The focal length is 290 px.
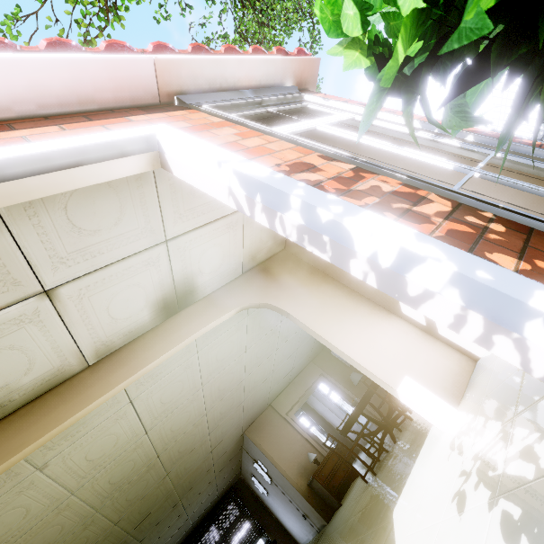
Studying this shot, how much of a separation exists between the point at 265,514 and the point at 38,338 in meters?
10.8

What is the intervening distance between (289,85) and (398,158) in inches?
52.7

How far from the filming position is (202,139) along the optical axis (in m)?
1.57

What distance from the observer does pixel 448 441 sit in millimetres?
2419

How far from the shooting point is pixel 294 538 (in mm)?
9211

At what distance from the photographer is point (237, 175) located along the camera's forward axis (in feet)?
3.94

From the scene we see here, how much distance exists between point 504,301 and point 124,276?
261 cm

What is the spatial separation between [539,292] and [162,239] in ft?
8.44

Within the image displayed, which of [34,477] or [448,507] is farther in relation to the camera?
[34,477]

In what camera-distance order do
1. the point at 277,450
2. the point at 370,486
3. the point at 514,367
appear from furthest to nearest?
the point at 277,450, the point at 370,486, the point at 514,367

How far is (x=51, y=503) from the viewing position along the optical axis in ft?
11.0

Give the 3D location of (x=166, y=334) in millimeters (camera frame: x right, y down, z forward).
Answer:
(-1139, 669, 3090)

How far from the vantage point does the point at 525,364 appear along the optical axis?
0.76 metres

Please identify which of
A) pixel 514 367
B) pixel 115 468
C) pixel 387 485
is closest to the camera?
pixel 514 367

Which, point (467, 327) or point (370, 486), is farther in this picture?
point (370, 486)

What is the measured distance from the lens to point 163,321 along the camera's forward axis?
3200mm

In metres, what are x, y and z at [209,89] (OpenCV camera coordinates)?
(-0.51, -1.49, 2.34)

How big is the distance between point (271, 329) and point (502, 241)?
197 inches

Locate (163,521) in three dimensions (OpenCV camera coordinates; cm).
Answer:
(-251, 573, 658)

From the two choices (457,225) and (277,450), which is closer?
(457,225)

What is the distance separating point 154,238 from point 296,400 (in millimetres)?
7607

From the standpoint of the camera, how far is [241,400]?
653 centimetres

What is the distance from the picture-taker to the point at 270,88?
2.70 meters
